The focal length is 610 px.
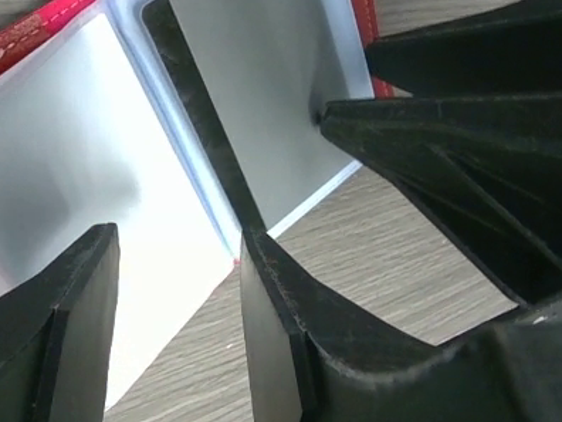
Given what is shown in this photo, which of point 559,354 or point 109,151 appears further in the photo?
point 109,151

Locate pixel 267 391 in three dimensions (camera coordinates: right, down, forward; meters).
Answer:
(-0.003, 0.028, 0.100)

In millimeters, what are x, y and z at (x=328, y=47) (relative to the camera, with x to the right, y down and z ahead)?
(14, -51, 194)

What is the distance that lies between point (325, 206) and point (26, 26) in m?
0.127

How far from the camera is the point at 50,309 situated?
0.290ft

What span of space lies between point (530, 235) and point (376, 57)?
0.073m

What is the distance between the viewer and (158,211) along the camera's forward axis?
0.176 meters

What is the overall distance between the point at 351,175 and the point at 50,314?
0.527 ft

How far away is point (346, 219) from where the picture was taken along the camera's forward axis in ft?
0.788

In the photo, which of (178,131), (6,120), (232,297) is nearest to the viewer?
(6,120)

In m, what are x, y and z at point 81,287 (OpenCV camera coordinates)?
(-0.033, 0.013, 0.099)

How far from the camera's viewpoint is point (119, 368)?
185 mm

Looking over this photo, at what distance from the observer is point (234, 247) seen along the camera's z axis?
0.648 ft

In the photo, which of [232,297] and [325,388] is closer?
[325,388]

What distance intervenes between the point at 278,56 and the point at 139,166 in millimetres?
53

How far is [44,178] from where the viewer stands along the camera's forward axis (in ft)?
0.500

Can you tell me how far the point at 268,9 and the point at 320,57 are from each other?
0.085 ft

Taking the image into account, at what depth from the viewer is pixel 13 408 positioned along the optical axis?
0.059m

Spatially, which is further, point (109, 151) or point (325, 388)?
point (109, 151)

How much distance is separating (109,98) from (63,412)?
9.5 centimetres

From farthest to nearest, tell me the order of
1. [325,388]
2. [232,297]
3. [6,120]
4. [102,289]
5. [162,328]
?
[232,297] > [162,328] > [6,120] > [102,289] > [325,388]

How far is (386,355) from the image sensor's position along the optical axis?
0.252ft

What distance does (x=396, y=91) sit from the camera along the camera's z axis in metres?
0.227
